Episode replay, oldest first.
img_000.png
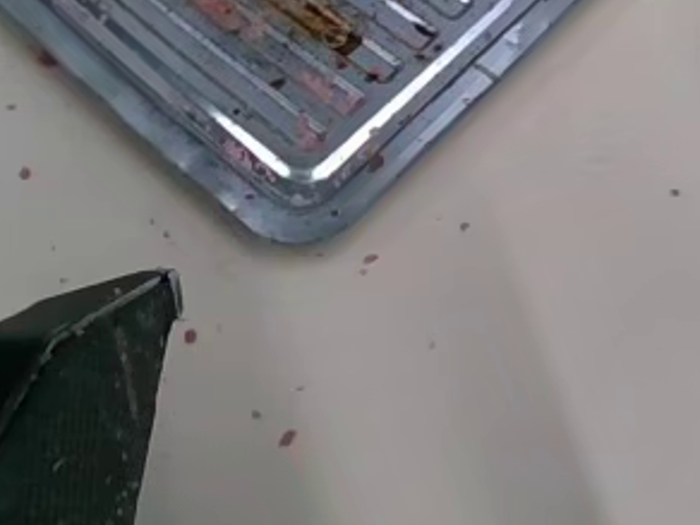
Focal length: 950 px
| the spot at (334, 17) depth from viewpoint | 23.6 cm |
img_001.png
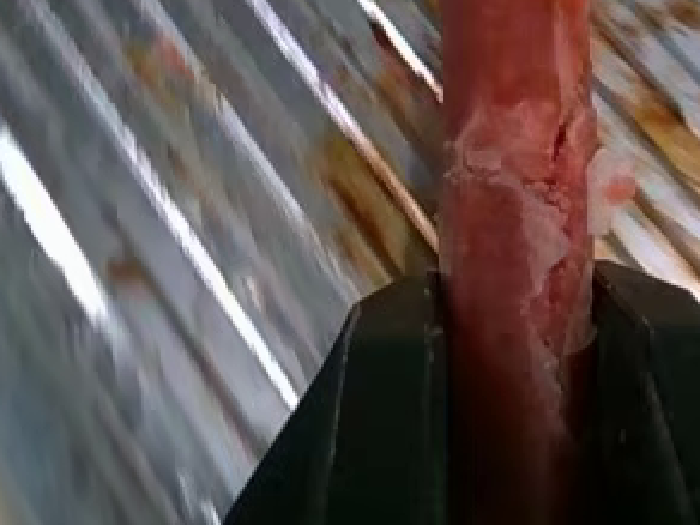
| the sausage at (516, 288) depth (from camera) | 8.2 cm |
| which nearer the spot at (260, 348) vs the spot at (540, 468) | The spot at (540, 468) |
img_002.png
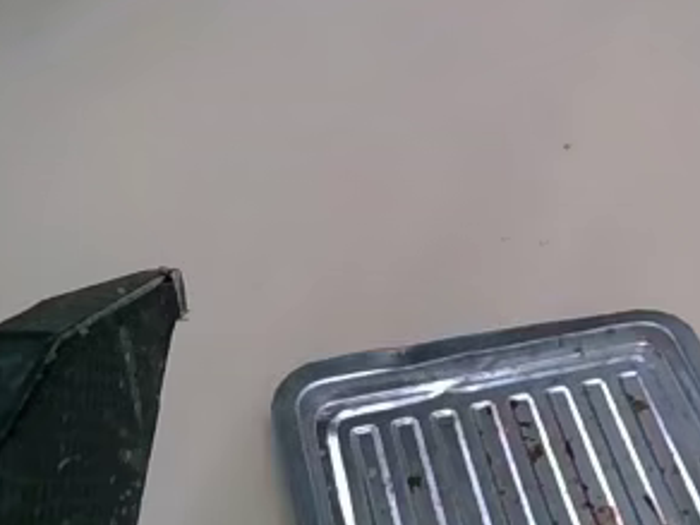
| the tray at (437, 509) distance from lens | 26.5 cm |
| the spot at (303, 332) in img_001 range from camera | 11.8 cm |
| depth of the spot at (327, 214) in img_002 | 35.4 cm |
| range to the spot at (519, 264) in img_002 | 33.3 cm |
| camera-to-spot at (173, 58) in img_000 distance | 23.4 cm |
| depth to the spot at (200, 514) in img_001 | 11.1 cm |
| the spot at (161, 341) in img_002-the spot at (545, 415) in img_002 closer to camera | The spot at (161, 341) in img_002 |
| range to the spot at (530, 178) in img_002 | 36.2 cm |
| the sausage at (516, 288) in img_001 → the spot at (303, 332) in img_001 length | 4.2 cm |
